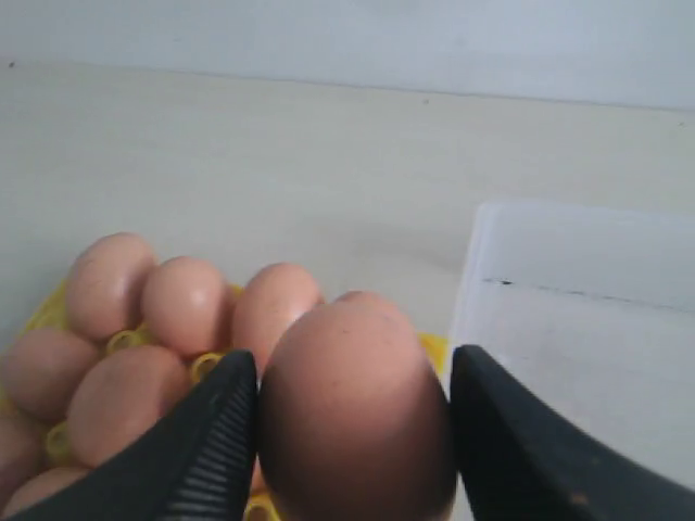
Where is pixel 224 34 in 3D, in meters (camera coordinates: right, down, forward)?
(-0.103, -0.173, 0.457)

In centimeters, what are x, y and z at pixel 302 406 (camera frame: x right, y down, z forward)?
(-0.8, 3.2, 10.2)

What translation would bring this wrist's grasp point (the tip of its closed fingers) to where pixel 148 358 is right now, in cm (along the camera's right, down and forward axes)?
(-8.3, 1.6, 10.3)

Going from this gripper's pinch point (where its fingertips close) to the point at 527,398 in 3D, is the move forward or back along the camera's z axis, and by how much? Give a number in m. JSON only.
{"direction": "back", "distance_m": 0.029}

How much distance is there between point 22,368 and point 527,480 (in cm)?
22.2

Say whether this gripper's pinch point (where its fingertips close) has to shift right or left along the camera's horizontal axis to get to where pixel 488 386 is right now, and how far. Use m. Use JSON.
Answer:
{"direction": "right", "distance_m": 0.024}

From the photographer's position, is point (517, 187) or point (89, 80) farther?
point (89, 80)

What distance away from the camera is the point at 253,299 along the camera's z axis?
22.8 centimetres

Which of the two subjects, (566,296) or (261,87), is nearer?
(566,296)

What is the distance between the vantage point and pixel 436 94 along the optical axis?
417 mm

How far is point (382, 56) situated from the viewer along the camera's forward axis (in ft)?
1.374

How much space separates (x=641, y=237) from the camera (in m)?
0.303

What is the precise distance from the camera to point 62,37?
53.3 centimetres

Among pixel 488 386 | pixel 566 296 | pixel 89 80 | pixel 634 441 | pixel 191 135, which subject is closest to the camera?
pixel 488 386

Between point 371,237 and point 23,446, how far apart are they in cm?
20.9

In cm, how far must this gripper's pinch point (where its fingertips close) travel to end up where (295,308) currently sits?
10.2

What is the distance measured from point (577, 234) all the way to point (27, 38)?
0.559 m

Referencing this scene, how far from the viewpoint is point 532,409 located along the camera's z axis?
87 millimetres

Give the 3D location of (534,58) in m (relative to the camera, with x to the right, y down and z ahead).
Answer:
(0.131, -0.125, 0.373)

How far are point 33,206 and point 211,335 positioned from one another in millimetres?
267

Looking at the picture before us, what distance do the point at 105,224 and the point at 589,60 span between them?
0.355 meters

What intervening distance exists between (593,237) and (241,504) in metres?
0.267

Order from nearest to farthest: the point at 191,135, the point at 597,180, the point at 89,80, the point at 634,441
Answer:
the point at 634,441 → the point at 597,180 → the point at 191,135 → the point at 89,80

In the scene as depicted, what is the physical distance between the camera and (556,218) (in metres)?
0.321

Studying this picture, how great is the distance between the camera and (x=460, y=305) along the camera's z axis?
296 millimetres

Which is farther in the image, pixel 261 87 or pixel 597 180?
pixel 261 87

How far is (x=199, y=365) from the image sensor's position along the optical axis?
0.225 meters
